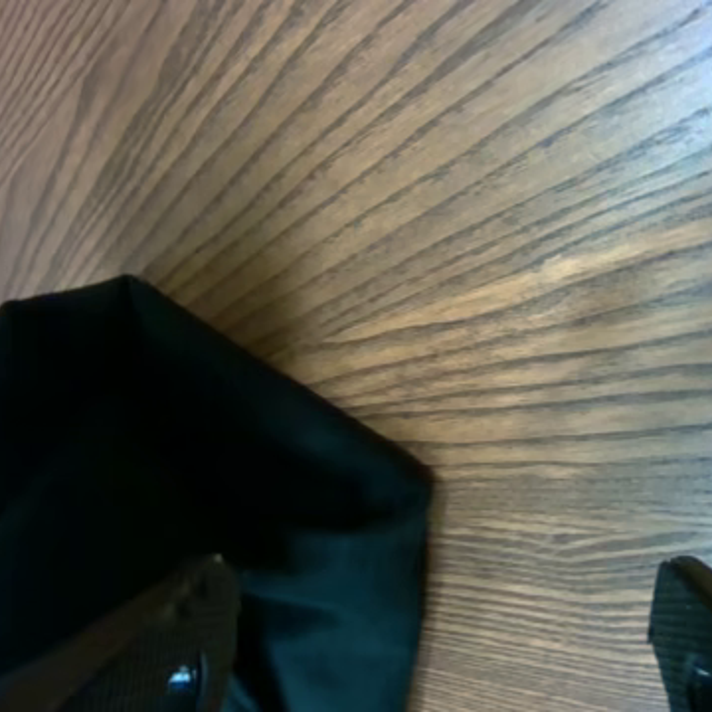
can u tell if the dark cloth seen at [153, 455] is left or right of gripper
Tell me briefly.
Left, I think.
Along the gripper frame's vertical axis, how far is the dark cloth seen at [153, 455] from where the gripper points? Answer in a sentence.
Go 5.7 centimetres down.
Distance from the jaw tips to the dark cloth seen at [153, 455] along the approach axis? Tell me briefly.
12.0 centimetres.
